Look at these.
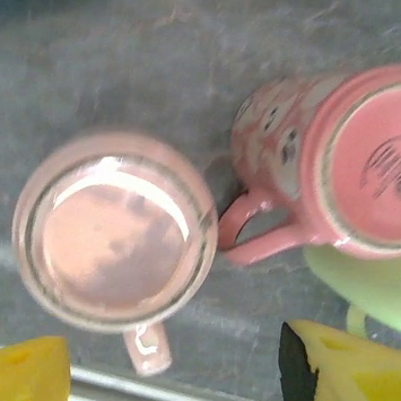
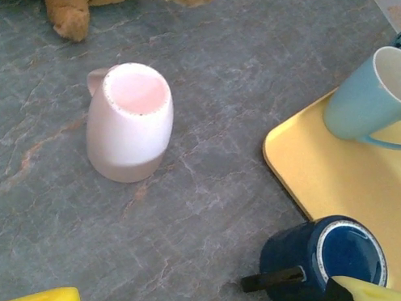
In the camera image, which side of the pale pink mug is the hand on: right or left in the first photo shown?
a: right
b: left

b

